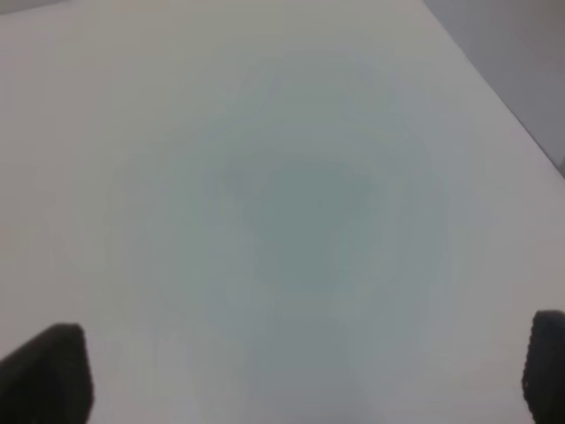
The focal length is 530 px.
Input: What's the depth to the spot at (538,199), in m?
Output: About 0.426 m
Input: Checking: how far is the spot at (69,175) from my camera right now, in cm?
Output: About 48.7 cm
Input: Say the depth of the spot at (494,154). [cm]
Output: About 45.8 cm
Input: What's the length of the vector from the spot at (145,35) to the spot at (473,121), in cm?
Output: About 37.4 cm
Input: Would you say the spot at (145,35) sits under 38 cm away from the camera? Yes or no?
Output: No
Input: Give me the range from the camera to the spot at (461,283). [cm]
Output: About 38.6 cm
